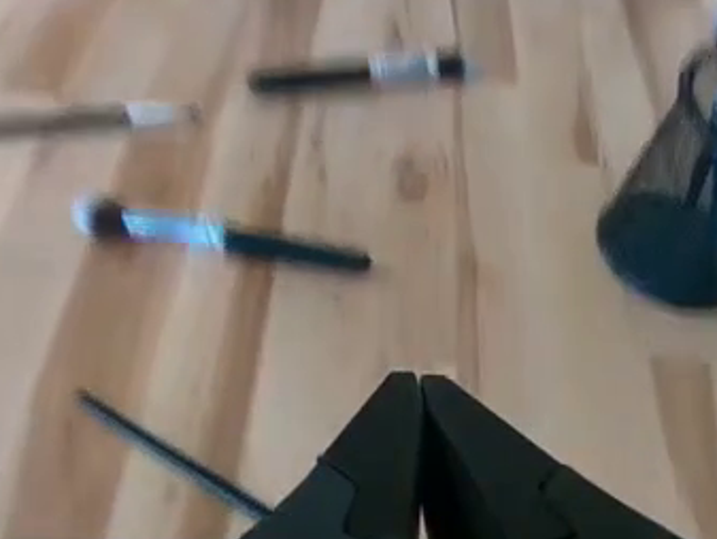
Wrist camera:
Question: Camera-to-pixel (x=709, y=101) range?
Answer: 30.3 cm

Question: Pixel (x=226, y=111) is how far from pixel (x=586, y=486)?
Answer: 35.4 cm

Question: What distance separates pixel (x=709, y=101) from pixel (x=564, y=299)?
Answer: 11.0 cm

